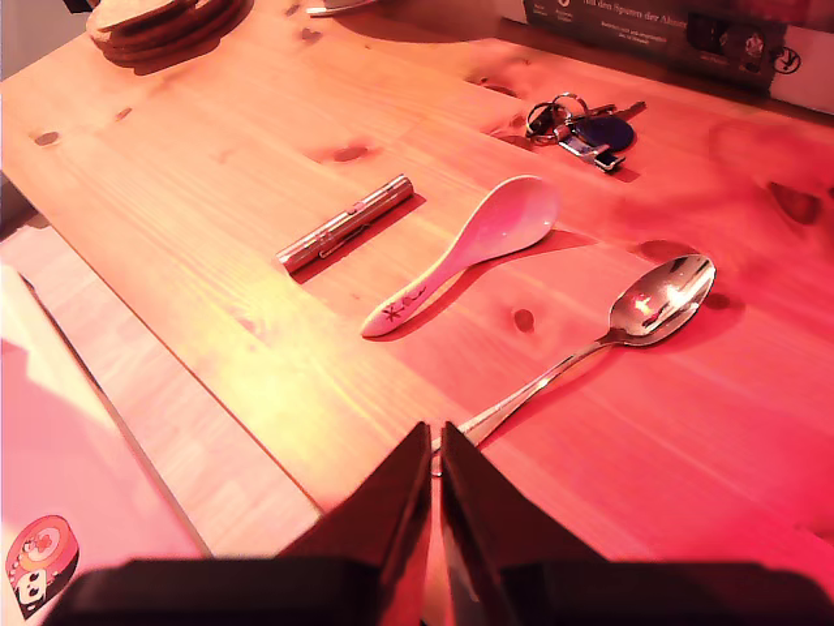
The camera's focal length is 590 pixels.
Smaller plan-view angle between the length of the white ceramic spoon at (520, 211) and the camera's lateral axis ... 30°
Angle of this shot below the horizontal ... 51°
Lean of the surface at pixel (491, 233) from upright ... 29°
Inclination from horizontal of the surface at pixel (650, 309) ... 18°
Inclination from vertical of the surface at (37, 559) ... 88°
